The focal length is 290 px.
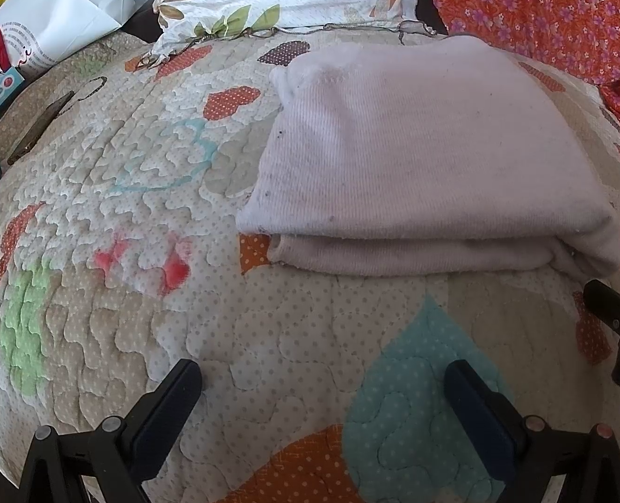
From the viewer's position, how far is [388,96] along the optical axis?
14.5 centimetres

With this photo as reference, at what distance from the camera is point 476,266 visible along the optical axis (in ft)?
0.399

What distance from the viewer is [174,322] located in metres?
0.122

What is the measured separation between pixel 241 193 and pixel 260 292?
0.069 m

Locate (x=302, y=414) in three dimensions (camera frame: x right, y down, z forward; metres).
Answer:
(-0.004, 0.063, 0.099)

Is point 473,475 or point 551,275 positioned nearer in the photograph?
point 473,475

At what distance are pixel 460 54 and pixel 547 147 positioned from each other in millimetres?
146

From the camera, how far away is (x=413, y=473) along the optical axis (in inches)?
3.25

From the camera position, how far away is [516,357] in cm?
10.1

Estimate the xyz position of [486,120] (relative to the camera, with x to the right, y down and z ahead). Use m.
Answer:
(0.096, -0.076, 0.127)

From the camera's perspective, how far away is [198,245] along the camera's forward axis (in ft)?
0.485

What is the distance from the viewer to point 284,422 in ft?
0.320

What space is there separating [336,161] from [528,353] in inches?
5.08

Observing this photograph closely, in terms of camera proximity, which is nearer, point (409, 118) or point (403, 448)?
point (403, 448)

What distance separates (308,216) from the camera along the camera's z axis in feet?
0.374

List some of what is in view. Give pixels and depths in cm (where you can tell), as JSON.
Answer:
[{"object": "quilted bedspread", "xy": [280, 329], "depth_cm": 11.9}, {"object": "white paper bag", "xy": [50, 25]}]

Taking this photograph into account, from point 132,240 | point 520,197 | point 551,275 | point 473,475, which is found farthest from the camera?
point 132,240

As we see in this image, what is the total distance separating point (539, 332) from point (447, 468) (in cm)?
8.0
